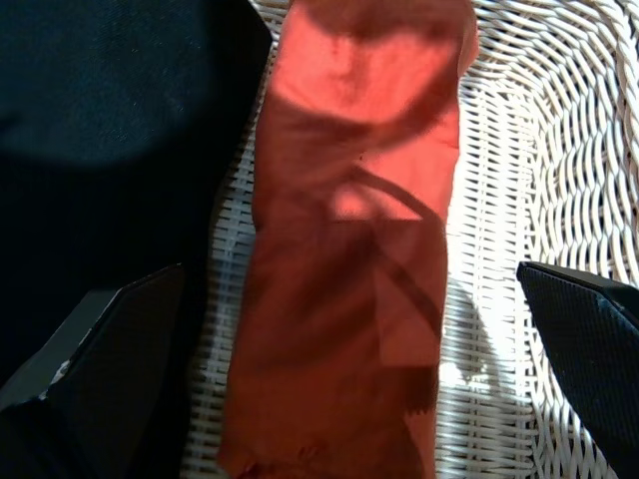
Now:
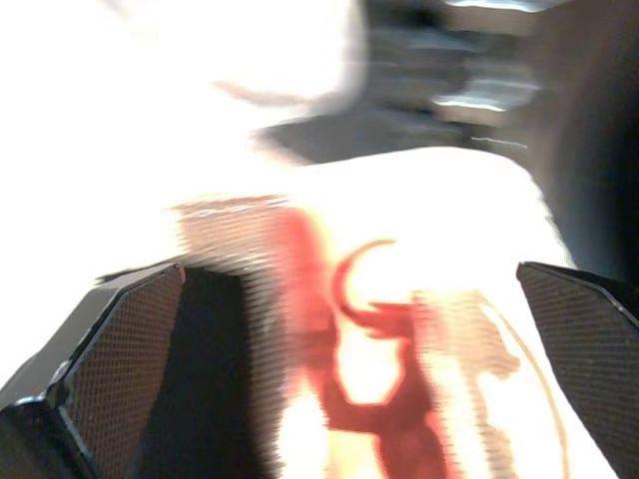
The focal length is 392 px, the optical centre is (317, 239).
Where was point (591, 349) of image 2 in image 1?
on the gripper
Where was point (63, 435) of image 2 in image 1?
on the gripper
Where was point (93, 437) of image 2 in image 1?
on the gripper
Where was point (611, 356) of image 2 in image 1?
on the gripper
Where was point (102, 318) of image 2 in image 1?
on the gripper
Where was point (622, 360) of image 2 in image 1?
on the gripper
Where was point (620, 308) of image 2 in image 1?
on the gripper
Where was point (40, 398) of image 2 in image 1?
on the gripper
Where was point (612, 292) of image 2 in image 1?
on the gripper
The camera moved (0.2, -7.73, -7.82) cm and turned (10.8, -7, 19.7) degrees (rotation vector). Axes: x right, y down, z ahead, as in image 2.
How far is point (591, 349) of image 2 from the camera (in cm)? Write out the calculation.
Same point in image 1: it moves with the camera, so can't triangulate
Estimated depth ≈ 8.0 cm
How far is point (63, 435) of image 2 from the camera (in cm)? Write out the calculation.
Same point in image 1: it moves with the camera, so can't triangulate
Estimated depth ≈ 5.8 cm
